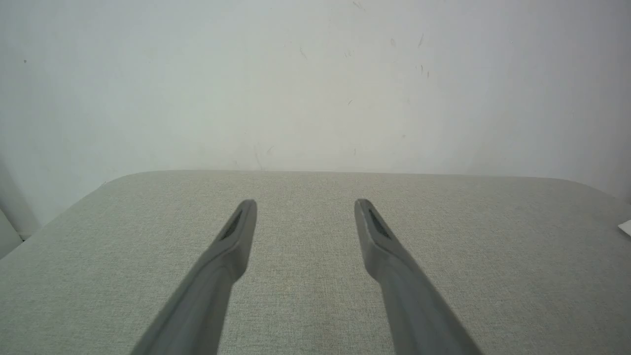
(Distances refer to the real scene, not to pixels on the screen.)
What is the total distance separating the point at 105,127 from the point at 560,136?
1.241m

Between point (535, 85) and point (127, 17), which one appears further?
point (535, 85)

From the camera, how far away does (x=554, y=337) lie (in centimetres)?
20.3

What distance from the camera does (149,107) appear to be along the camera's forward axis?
0.587 m

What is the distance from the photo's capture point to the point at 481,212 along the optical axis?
1.197ft

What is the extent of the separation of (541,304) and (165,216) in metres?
0.457

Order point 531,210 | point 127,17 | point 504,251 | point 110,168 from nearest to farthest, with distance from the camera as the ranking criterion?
point 504,251 < point 531,210 < point 127,17 < point 110,168

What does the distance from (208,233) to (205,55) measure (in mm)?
435

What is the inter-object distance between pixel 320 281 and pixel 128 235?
10.02 inches

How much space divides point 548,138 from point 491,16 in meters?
0.390

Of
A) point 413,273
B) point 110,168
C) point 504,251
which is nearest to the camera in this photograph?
point 413,273

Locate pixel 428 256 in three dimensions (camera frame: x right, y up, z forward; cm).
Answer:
(13.0, -7.9, 27.6)

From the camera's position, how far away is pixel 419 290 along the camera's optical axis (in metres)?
0.065

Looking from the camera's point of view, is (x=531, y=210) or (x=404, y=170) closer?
(x=531, y=210)

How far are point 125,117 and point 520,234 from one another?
33.29 inches

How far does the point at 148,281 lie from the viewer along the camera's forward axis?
0.242m

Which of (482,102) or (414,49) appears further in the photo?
(482,102)

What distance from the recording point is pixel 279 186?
0.428 metres

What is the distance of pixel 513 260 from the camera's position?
276mm

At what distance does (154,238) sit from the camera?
29.8cm

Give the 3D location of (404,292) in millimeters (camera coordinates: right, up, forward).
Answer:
(25, -29, 66)

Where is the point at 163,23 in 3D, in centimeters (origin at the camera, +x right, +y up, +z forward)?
(-32.2, 35.2, 49.8)

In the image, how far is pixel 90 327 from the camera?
0.663ft
